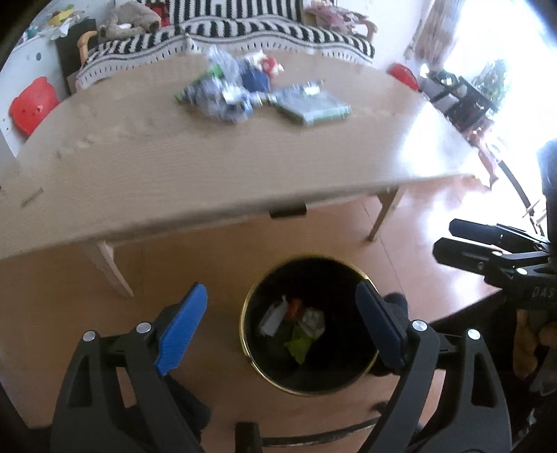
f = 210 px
Operator: Using depth, how far is the point at (111, 258) from the point at (230, 65) in centimeters? Digits only.
Robot: 42.8
Operator: Using depth, how far is the point at (389, 162) from the point at (370, 306) in centimeters? Digits only.
Robot: 21.5
Operator: Using depth, how far is the point at (281, 206) from the point at (272, 236) in centimeters? Digits only.
Robot: 47.5
Operator: Seen from the camera, which is farther off, the point at (230, 65) or the point at (100, 198)?
Robot: point at (230, 65)
Operator: I'm trying to figure out if the point at (272, 236) or the point at (370, 306) is closer to the camera. Which?
Robot: point at (370, 306)
Operator: The point at (281, 206) — depth in centimeters? Digits only.
Robot: 19.4
Operator: Tell me the distance from the camera to the point at (111, 258). I need it in centimeters. Digits only.
Robot: 34.7
